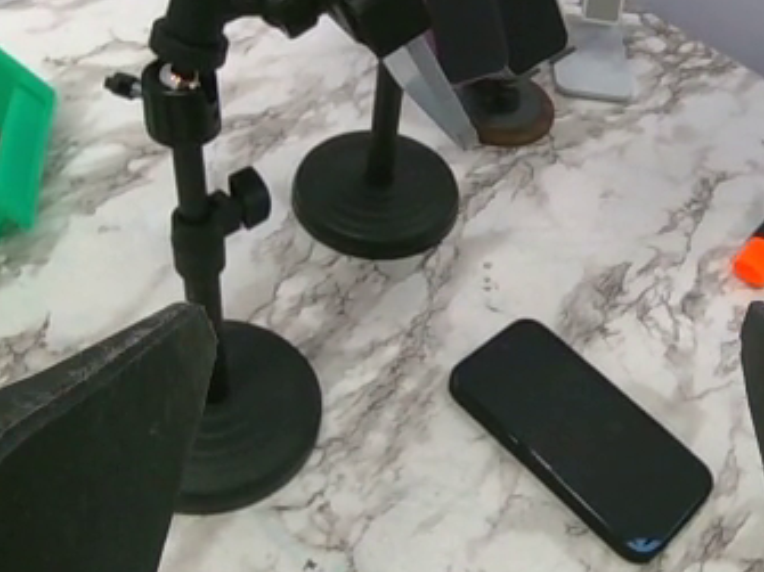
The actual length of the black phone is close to 148 mm.
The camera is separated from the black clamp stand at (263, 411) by 465 mm.
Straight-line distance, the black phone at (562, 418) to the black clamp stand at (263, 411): 163 mm.
